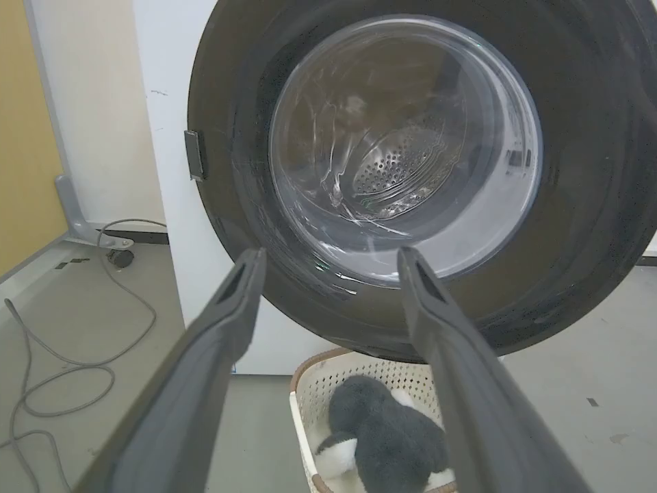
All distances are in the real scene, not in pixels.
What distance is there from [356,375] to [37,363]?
0.682 m

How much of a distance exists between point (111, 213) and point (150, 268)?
0.810 ft

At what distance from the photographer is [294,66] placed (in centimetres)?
39.9

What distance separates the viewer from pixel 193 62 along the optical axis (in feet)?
1.242

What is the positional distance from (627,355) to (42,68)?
5.595 ft

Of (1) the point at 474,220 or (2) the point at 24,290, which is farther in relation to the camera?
(2) the point at 24,290

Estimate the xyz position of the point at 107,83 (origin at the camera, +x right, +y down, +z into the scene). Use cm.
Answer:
(-60.4, -44.6, 89.8)

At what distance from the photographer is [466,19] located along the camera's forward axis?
36.1 cm

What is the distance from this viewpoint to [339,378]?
0.601m

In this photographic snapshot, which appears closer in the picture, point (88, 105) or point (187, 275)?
point (187, 275)

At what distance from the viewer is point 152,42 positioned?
0.388m

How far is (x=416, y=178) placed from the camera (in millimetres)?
509

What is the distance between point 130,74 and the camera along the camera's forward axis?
889 millimetres

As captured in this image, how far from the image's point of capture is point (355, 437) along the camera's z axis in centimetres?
51.7

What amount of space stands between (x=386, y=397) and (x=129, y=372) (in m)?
0.534

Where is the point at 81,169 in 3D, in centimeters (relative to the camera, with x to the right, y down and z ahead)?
(-75.4, -23.5, 101.7)

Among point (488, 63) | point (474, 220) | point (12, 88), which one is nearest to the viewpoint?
point (488, 63)

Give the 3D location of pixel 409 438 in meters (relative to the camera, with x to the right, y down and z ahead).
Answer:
(0.115, 0.274, 0.474)

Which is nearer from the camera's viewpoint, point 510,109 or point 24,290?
point 510,109

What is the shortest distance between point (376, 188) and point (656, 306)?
1.090 m

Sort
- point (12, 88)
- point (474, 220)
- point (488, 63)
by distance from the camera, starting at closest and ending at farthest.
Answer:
point (488, 63) < point (474, 220) < point (12, 88)

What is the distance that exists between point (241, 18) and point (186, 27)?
0.078m

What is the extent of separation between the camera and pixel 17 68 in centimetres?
79.1
